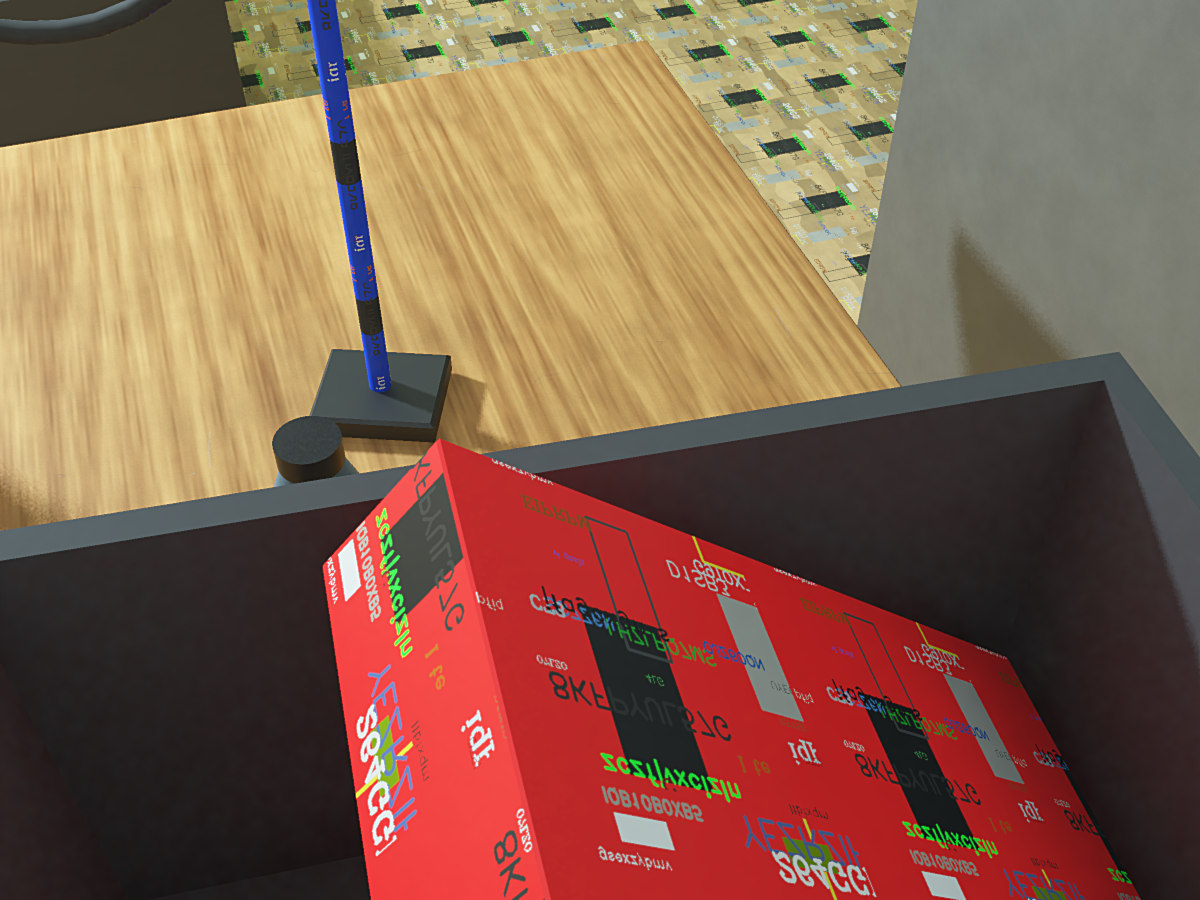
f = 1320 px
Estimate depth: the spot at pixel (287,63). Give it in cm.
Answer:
It's about 269.5 cm away.
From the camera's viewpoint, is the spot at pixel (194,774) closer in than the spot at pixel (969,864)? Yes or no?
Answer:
No
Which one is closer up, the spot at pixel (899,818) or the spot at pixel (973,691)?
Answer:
The spot at pixel (899,818) is nearer the lens.
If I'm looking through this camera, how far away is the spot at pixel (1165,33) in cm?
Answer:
It's roughly 85.9 cm from the lens.
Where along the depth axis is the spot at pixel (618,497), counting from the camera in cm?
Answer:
That's 43.9 cm.
